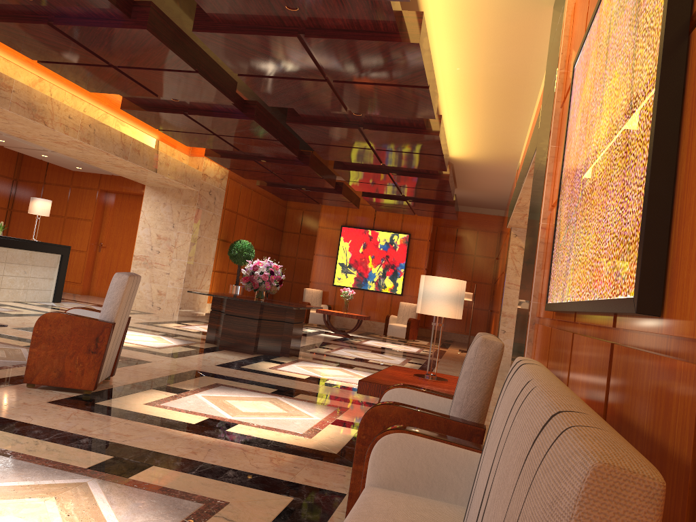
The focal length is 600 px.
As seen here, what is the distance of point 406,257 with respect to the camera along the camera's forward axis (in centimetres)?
1668

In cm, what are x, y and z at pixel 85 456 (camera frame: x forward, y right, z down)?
(324, -141, 118)

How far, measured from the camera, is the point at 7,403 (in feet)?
13.3

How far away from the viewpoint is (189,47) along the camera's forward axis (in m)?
6.64

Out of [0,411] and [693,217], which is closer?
[693,217]

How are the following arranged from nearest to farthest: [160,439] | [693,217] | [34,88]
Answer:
[693,217]
[160,439]
[34,88]

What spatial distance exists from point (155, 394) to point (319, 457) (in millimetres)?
1821

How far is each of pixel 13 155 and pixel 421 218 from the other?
1085cm

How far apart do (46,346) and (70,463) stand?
175 cm

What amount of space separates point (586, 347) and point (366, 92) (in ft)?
16.0

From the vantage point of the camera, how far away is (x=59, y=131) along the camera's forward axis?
8727mm

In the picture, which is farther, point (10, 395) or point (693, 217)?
point (10, 395)

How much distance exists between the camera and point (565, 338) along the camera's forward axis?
290 cm

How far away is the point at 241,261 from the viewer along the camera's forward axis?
15.0 m

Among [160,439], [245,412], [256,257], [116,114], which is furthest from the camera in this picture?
[256,257]

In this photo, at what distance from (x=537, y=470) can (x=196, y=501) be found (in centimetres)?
236

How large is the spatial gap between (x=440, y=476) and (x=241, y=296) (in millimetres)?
7603

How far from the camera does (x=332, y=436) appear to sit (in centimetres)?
445

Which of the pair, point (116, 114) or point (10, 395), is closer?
point (10, 395)

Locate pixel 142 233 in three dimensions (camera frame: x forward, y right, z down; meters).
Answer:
(13.29, -4.54, -0.08)

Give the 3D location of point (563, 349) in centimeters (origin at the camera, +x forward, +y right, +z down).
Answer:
(295, 105, 55)

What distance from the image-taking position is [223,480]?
317cm

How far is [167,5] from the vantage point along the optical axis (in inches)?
287
